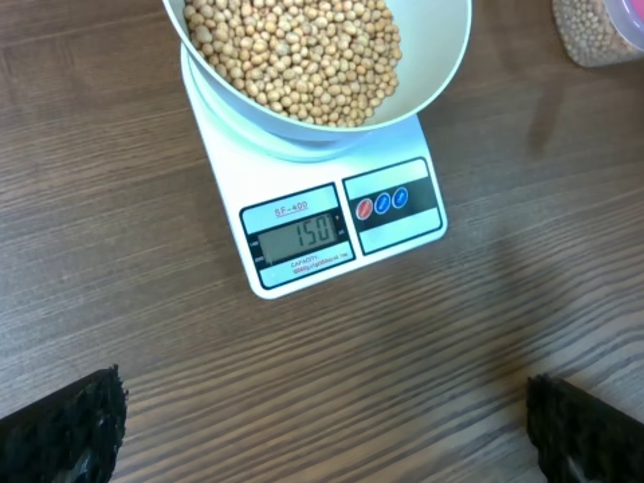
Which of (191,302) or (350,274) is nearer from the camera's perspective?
(191,302)

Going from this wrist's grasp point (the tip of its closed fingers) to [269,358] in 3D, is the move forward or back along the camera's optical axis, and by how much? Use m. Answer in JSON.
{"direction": "forward", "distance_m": 0.200}

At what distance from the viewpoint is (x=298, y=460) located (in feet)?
0.959

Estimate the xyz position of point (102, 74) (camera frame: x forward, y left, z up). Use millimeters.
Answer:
(289, 144, 110)

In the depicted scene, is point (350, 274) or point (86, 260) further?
point (350, 274)

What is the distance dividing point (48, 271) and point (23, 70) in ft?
0.420

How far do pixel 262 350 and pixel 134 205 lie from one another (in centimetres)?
12.6

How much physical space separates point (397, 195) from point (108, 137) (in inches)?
7.77

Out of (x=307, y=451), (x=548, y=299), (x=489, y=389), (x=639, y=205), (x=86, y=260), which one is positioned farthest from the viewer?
(x=639, y=205)

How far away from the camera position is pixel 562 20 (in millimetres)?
374

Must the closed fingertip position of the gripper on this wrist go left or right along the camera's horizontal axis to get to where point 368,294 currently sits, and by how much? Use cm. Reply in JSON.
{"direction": "right", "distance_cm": 3.1}

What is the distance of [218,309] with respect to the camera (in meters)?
0.290

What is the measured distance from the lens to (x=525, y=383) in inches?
13.43

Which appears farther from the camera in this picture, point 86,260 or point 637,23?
point 637,23

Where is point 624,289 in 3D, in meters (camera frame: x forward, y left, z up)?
(0.376, -0.271, -0.043)

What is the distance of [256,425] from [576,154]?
1.140 feet

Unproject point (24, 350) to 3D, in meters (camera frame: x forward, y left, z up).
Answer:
(0.261, 0.175, -0.065)

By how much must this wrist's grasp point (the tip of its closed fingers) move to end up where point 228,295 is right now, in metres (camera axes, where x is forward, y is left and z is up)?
(0.198, 0.064, -0.002)

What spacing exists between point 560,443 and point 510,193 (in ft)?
0.997

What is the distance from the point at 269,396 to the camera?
0.292m

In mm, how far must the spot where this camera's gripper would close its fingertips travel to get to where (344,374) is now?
220

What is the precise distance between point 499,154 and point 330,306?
192 mm

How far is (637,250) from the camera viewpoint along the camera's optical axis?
1.262ft

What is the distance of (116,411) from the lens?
94 millimetres

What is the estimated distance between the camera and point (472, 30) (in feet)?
1.201

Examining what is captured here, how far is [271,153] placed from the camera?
0.279m

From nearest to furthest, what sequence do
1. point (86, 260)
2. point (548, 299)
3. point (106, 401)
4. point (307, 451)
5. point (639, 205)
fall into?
point (106, 401)
point (86, 260)
point (307, 451)
point (548, 299)
point (639, 205)
